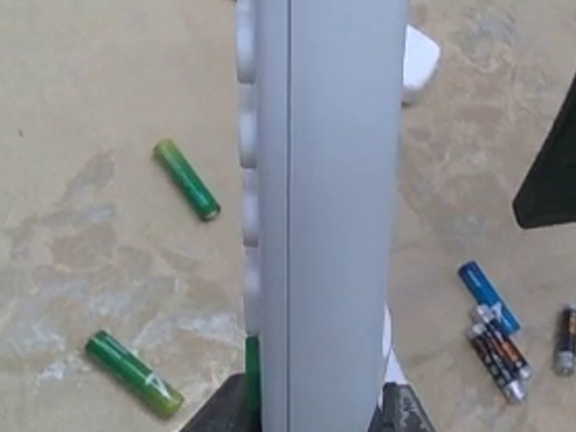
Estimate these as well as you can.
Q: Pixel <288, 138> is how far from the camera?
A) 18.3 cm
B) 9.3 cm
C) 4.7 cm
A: B) 9.3 cm
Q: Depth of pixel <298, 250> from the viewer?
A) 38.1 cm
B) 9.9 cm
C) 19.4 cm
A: B) 9.9 cm
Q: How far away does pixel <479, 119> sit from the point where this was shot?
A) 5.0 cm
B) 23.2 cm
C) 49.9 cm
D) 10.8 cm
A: C) 49.9 cm
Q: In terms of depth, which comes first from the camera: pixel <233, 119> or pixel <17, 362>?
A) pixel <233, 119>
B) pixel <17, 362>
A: B) pixel <17, 362>
